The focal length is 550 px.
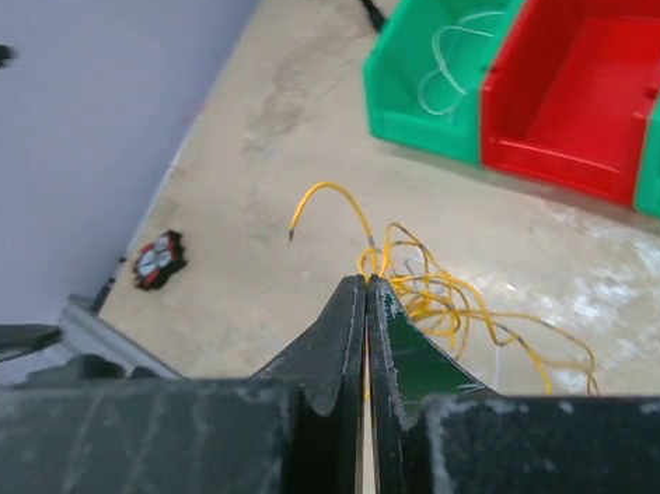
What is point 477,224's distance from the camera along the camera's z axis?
1.456ft

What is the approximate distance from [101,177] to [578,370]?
2.005ft

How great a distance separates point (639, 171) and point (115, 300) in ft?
1.95

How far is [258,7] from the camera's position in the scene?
2.470 ft

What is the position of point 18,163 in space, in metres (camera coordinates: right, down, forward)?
(-0.358, -0.097, 0.655)

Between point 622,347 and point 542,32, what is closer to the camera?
point 622,347

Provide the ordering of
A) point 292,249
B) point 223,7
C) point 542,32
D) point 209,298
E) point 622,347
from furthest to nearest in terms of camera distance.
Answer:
1. point 223,7
2. point 209,298
3. point 292,249
4. point 542,32
5. point 622,347

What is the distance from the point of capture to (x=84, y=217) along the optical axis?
0.72 m

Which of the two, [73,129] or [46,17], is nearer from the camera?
[46,17]

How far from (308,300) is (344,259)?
0.05m

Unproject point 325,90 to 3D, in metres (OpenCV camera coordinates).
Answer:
(-0.004, -0.175, 0.610)

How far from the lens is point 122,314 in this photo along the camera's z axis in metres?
0.68

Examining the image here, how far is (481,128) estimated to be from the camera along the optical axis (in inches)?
16.01

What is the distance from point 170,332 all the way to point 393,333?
1.817ft

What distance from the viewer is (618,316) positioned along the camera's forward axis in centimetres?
35.8

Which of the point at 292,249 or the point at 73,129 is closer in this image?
the point at 292,249

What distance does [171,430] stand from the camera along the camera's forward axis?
1.30 inches

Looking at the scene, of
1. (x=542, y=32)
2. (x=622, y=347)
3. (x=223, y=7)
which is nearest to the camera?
(x=622, y=347)

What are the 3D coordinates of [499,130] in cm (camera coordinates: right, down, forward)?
(12.9, -8.9, 40.8)

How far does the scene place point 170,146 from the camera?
781 mm

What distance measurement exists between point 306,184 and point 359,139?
0.07 metres

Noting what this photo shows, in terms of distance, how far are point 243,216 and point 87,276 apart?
268 mm

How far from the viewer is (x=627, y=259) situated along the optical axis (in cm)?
36.7
